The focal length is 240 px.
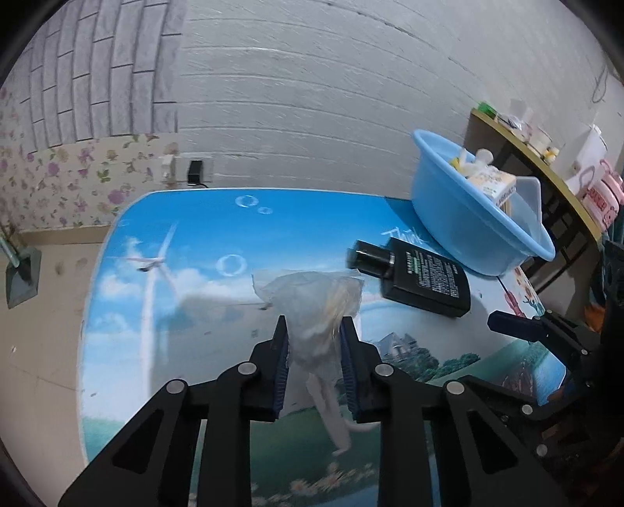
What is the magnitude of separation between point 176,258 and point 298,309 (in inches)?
4.64

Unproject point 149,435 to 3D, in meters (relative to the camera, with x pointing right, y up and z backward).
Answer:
(-0.048, -0.051, -0.043)

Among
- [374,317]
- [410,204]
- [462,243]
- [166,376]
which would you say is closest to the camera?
[166,376]

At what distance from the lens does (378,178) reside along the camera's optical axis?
776 millimetres

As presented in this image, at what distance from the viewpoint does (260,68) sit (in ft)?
1.393

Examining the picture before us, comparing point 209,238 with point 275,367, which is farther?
point 209,238

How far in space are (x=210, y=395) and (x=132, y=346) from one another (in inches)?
3.79

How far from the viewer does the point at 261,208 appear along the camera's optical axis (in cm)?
22.6

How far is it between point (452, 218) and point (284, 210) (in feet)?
0.586

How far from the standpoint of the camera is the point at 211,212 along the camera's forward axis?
207 millimetres

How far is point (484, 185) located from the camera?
0.590 feet

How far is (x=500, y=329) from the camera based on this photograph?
153 millimetres

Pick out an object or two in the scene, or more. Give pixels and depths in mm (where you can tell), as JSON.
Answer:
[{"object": "shelf", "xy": [543, 167]}, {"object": "table", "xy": [195, 242], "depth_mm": 181}, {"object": "blue basin", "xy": [468, 230], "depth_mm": 213}, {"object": "flat black bottle", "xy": [421, 277], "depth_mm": 186}, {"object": "socket", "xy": [195, 172], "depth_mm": 561}]

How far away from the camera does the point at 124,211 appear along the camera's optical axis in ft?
0.588

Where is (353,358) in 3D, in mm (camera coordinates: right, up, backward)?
(16, -37, -85)

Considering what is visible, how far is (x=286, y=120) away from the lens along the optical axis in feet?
1.835

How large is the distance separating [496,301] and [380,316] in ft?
0.607

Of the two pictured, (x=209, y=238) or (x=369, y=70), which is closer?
(x=209, y=238)
